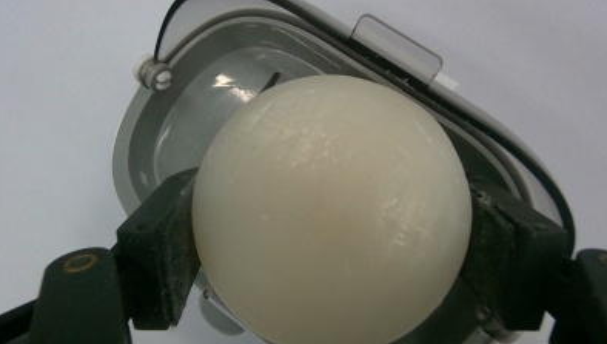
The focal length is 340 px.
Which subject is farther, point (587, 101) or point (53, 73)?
point (53, 73)

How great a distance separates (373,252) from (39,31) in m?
0.204

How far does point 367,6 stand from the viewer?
14.5 cm

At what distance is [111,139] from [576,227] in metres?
0.202

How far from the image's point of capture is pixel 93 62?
16.4 cm

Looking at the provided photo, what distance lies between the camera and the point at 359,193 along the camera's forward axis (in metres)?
0.070

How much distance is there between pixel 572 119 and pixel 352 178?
113mm

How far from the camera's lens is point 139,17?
162 mm

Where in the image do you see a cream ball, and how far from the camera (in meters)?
(332, 218), 0.071 meters

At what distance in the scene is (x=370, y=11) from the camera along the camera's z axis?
14.4cm

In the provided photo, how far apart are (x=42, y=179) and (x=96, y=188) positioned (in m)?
0.032

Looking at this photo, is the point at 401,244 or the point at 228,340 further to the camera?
the point at 228,340

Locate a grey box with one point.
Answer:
(134,151)

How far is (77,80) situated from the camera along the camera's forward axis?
0.165 meters

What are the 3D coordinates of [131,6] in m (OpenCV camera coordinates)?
(-0.086, -0.082, 0.163)

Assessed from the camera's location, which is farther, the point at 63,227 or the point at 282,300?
the point at 63,227

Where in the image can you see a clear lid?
(396, 43)

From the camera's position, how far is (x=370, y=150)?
71 mm

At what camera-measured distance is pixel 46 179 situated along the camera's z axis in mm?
163

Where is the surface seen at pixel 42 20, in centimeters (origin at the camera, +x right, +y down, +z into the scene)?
(-13.7, -7.9, 17.1)
